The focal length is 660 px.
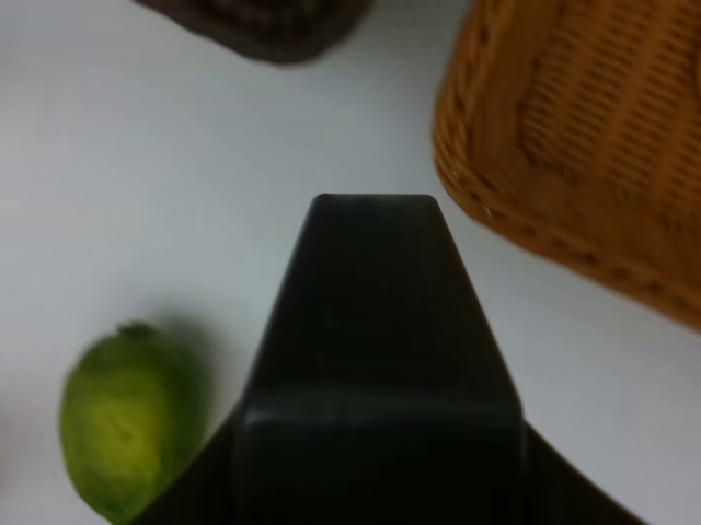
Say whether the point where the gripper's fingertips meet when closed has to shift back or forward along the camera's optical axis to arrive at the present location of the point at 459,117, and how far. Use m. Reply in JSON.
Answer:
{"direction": "forward", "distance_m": 0.126}

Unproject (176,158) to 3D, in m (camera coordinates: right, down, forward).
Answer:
(-0.084, -0.053, 0.321)

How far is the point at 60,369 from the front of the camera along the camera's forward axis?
330mm

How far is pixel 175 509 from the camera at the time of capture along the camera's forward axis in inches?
3.25

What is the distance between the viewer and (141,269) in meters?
0.326

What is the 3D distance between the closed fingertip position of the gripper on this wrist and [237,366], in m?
0.218

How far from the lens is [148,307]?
32.7 centimetres

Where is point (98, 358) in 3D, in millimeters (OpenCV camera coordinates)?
(-105, 38, 279)

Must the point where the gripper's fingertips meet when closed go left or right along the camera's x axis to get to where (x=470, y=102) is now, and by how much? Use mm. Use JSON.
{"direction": "right", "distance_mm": 40}

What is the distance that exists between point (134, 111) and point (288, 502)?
0.277 meters

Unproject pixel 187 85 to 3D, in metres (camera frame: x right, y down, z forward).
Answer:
(-0.077, -0.087, 0.319)

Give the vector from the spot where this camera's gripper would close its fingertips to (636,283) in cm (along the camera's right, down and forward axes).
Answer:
(10.3, -2.4, 13.1)

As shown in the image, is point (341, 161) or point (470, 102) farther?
point (341, 161)

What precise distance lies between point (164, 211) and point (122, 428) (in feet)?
0.352

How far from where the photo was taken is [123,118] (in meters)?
0.320

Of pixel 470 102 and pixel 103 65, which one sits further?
pixel 103 65

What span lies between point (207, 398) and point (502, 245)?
16.0cm

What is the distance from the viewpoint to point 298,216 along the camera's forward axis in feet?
1.057

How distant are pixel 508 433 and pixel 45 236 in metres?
0.298

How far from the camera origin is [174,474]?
11.08 inches

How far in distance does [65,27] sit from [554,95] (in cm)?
23.2

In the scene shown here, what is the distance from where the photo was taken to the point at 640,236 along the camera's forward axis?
278 millimetres

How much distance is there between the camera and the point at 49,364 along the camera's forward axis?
329 mm

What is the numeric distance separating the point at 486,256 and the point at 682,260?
0.278ft

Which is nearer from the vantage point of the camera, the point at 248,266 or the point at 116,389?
the point at 116,389
